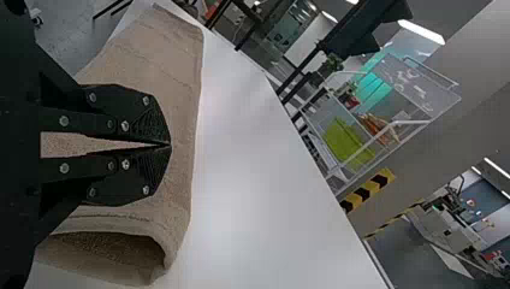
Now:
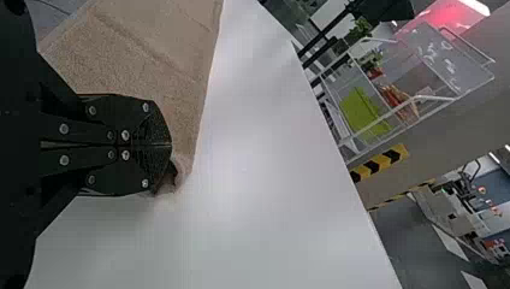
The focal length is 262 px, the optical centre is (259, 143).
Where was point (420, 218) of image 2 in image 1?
[417, 239]
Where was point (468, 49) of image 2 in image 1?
[432, 75]
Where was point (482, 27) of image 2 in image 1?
[441, 54]
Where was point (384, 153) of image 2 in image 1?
[372, 179]
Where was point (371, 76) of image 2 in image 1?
[348, 106]
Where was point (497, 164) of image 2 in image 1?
[479, 175]
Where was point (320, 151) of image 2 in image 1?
[312, 192]
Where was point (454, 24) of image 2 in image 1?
[415, 54]
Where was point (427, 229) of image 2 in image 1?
[426, 249]
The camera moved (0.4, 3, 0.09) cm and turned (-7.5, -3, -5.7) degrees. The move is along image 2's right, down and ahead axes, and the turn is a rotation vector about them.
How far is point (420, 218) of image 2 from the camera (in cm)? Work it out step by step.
In image 1: (417, 239)
Lens distortion: small
Corrected for the turn = (417, 239) rotated by (7.5, 3, 5.7) degrees = (420, 220)
Parallax in y = 220 - 218 = 2 px, too small to triangulate
Estimated depth ≈ 503.5 cm
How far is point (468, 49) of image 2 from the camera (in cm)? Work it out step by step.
In image 1: (432, 75)
Lens distortion: small
Corrected for the turn = (432, 75) rotated by (7.5, 3, 5.7) degrees = (468, 54)
Parallax in y = 54 - 49 = 5 px, too small to triangulate
Estimated depth ≈ 190.9 cm
